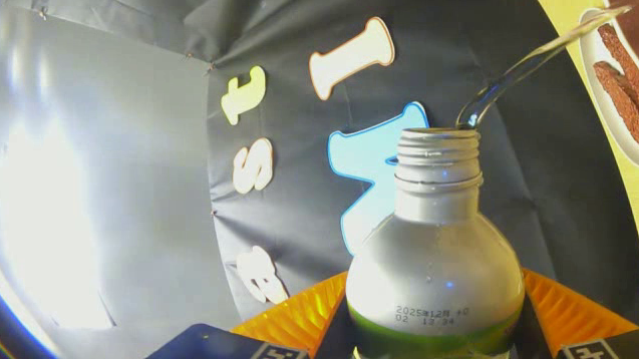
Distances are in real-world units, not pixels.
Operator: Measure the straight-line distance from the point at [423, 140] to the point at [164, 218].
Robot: I'd say 1332 millimetres.
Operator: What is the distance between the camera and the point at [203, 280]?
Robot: Roughly 1264 millimetres.
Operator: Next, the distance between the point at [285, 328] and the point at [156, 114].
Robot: 1413 millimetres
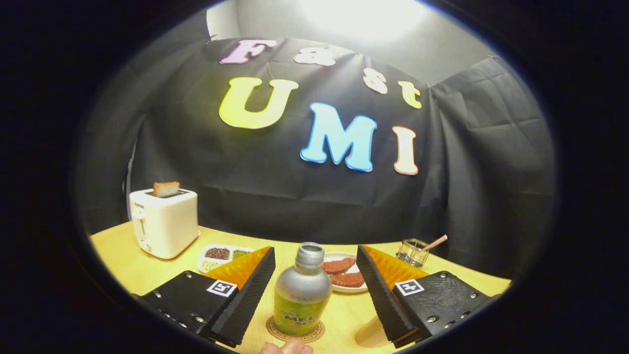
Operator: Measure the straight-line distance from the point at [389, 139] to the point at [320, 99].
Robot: I'd say 388 millimetres.
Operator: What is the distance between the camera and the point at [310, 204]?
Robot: Roughly 592 millimetres.
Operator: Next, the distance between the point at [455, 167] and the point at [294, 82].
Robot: 982 millimetres
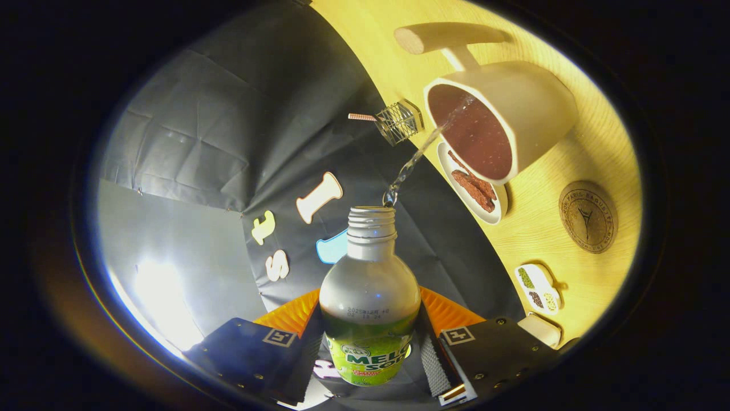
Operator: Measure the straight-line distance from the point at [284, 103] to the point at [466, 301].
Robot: I'd say 1120 millimetres.
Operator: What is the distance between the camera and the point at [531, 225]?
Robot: Roughly 180 millimetres.
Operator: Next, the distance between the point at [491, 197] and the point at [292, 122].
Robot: 861 millimetres
